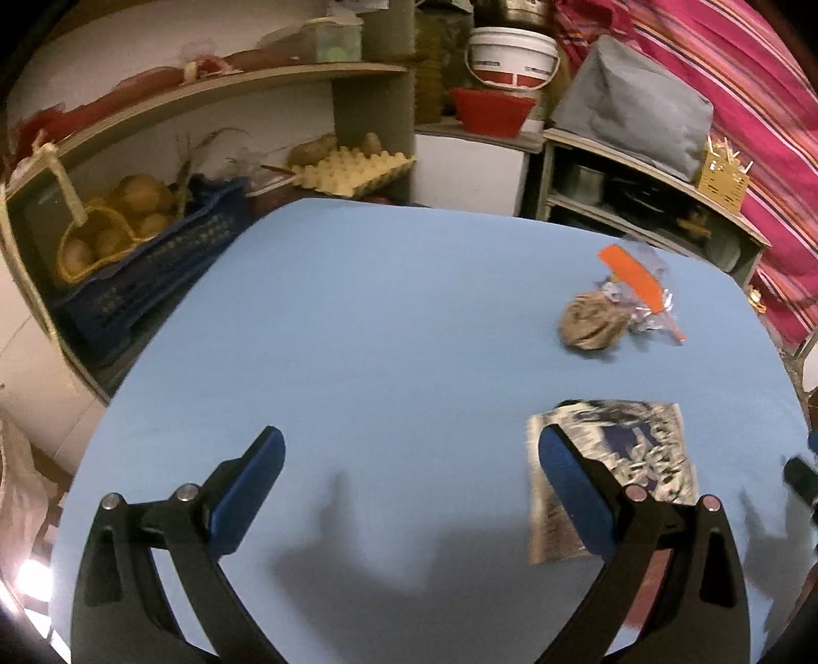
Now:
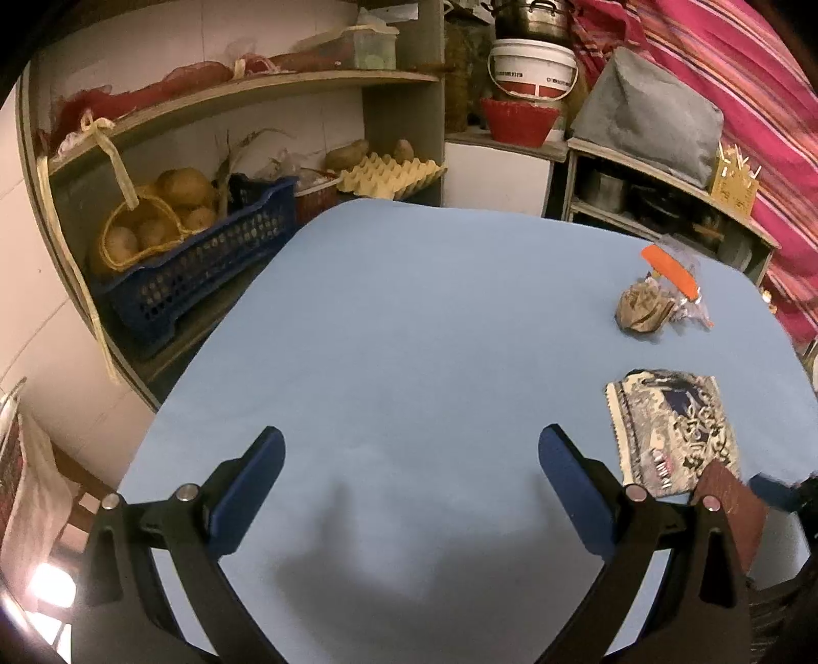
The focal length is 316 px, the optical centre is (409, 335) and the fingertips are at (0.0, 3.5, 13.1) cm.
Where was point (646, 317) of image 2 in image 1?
[595, 333]
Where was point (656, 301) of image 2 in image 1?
[607, 314]
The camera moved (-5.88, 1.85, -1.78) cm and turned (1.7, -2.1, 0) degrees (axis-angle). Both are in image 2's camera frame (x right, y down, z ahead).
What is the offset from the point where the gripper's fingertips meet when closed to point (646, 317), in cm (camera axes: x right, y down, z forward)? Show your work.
Match in image 1: (595, 333)
Lens distortion: too large to triangulate
Depth by eye: about 19.9 cm
Right of the camera: about 19.0 cm
Down from the camera: about -1.5 cm
From the fingertips = (right, down, depth) - fingertips = (19.0, -1.5, 19.9) - (0.0, 3.5, 13.1) = (19.0, -5.0, 6.8) cm
Would closing now pinch that exact spot? no
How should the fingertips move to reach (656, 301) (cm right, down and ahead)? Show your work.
Match in image 1: (607, 314)
Lens distortion: too large to triangulate
Depth by eye: about 19.1 cm
Right of the camera: about 19.4 cm
Down from the camera: about -2.7 cm
From the fingertips = (right, down, depth) - fingertips = (19.4, -2.7, 19.1) - (0.0, 3.5, 13.1) = (19.4, -6.2, 6.0) cm
Would closing now pinch that exact spot? no
